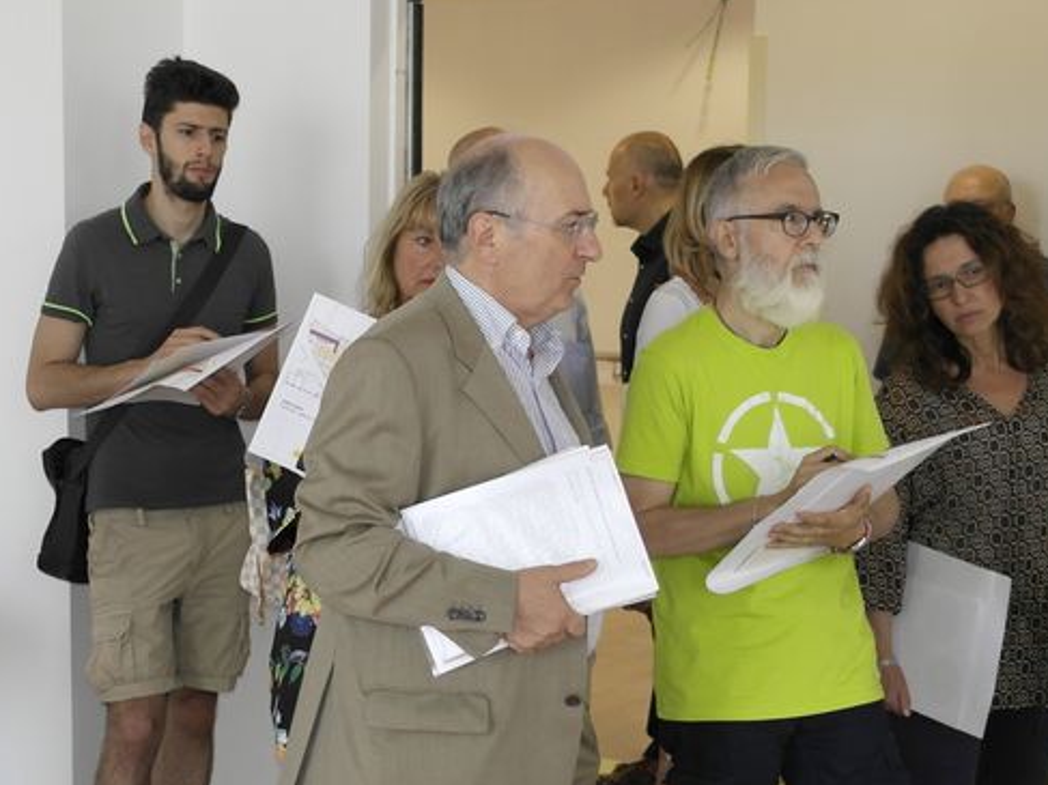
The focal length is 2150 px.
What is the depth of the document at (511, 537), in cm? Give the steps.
Endpoints: (421, 627), (644, 544)
Physical size ≈ 32.9 cm
Size in pixels = √((644 - 421)² + (627 - 544)²) = 238 px
Distance = focal length · physical size / size in pixels = 2150 · 32.9 / 238 = 297.2 cm
